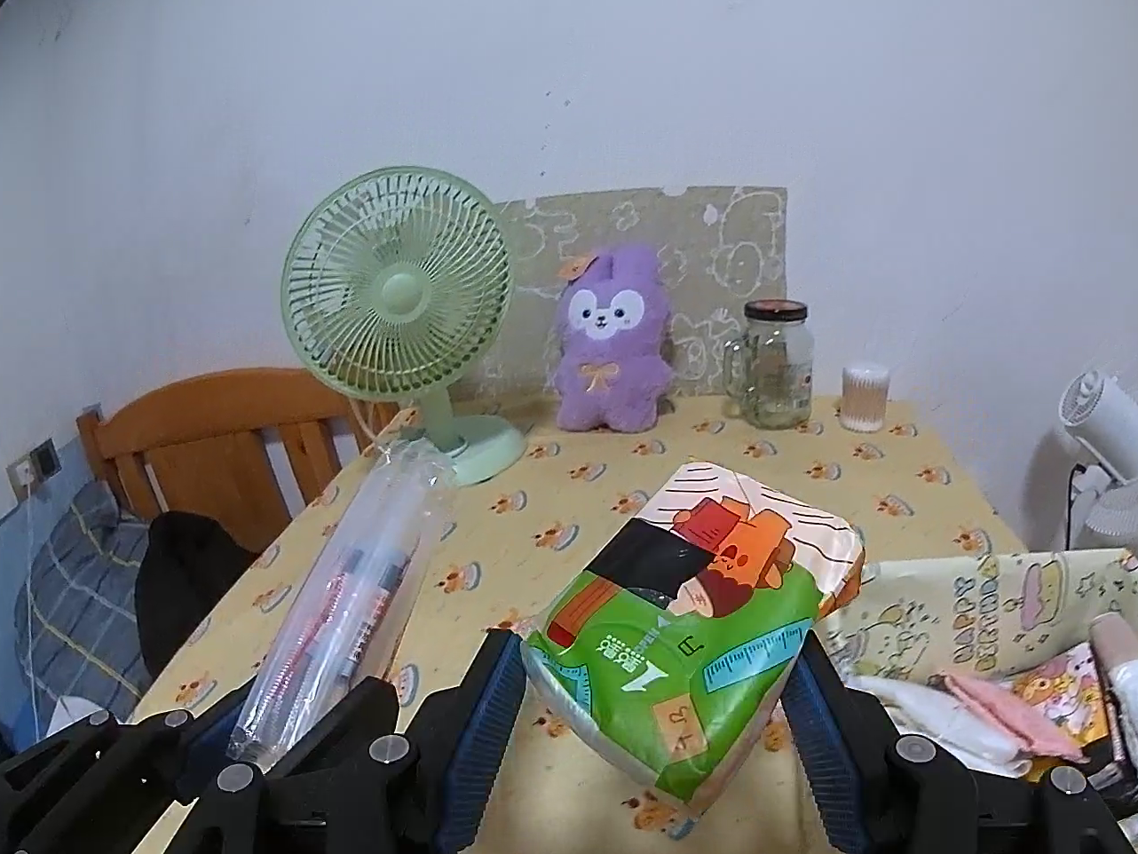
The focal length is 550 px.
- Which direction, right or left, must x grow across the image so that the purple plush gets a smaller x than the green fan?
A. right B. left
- B
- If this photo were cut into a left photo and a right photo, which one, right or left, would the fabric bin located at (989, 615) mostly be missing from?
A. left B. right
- A
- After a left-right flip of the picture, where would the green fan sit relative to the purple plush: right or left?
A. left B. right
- B
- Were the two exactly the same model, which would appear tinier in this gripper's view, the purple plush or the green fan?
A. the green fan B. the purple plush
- B
